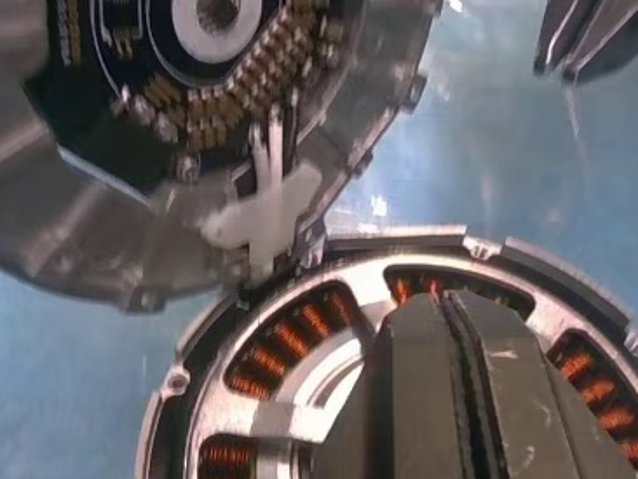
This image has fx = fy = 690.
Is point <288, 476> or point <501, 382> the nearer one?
point <501, 382>
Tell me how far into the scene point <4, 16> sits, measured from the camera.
roughly 0.076 m
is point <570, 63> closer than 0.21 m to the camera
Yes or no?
yes
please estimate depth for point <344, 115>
roughly 0.117 m
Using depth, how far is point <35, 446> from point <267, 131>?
roughly 0.076 m
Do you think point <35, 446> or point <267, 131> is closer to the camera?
point <267, 131>
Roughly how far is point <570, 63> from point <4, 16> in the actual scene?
roughly 0.096 m
